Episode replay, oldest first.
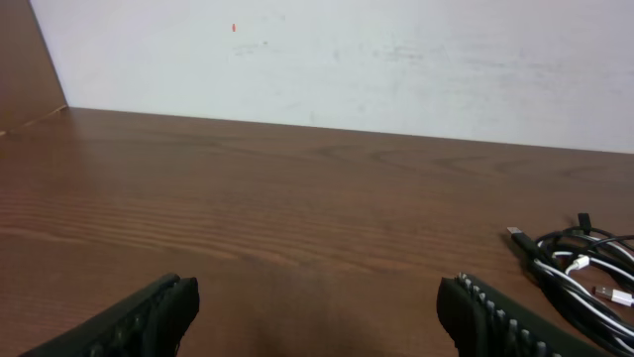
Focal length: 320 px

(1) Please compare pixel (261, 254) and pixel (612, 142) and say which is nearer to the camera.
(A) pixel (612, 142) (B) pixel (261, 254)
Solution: B
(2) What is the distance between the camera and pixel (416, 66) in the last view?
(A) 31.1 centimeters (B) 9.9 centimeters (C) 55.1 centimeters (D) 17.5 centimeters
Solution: C
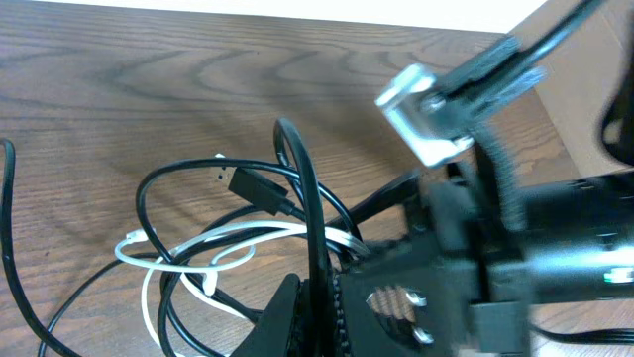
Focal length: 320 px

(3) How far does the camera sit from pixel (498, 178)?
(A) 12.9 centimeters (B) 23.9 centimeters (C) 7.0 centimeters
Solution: A
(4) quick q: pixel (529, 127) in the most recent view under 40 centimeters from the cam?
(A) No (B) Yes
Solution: A
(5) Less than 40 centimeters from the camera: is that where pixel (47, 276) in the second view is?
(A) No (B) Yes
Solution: B
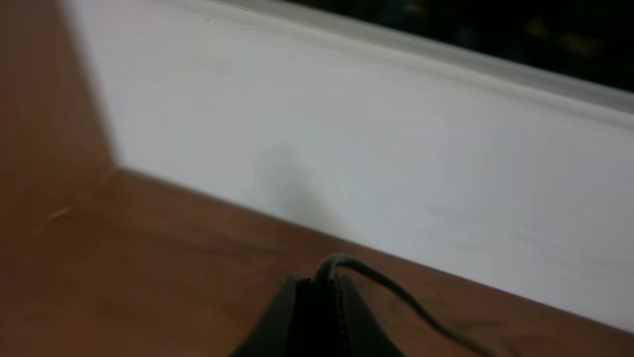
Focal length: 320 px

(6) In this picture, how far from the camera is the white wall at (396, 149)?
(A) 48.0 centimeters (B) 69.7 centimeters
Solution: A
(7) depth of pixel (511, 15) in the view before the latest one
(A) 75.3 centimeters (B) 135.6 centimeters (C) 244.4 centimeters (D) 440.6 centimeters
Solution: A
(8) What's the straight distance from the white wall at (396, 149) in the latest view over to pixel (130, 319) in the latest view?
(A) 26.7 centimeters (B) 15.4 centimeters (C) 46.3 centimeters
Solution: C
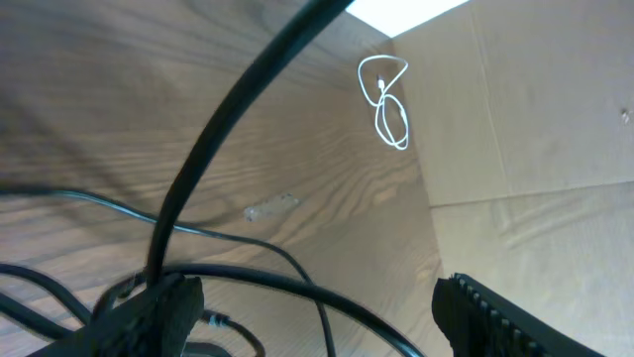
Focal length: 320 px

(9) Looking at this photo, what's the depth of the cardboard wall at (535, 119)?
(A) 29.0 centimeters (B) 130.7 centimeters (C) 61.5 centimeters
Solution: C
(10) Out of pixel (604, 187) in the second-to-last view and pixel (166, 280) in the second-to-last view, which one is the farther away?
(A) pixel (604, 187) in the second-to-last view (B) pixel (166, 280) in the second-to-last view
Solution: B
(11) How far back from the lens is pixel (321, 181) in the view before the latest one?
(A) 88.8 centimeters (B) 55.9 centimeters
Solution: B
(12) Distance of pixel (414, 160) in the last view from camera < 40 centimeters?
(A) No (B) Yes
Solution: A
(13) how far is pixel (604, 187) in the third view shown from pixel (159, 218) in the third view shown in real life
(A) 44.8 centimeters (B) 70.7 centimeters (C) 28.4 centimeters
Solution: B
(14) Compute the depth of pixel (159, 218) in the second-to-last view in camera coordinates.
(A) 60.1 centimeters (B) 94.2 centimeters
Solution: A
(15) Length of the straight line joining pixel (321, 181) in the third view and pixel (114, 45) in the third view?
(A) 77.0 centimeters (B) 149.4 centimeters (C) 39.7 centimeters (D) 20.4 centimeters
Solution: C
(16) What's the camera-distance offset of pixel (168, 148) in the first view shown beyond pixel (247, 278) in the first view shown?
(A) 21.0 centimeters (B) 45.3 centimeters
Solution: A
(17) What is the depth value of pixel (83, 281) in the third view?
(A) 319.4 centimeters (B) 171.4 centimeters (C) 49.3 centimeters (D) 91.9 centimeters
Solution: C
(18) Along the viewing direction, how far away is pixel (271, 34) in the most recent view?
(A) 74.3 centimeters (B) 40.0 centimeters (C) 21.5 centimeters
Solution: B
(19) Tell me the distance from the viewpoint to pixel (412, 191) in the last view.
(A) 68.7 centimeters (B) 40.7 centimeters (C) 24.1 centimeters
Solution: A
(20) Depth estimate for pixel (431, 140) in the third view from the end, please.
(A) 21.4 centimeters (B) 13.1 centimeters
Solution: B
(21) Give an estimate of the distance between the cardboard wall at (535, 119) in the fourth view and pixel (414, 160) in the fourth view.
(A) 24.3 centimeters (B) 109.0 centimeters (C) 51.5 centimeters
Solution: A
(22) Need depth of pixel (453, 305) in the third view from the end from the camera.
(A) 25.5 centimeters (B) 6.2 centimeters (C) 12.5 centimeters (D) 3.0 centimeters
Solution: C
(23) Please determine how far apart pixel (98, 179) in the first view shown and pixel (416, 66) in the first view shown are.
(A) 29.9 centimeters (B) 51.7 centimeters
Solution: B
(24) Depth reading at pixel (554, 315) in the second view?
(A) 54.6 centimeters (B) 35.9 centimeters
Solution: A
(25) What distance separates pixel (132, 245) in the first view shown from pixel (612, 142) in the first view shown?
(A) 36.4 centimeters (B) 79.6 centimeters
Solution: B
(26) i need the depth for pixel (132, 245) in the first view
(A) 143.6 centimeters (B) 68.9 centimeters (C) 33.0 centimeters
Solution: C
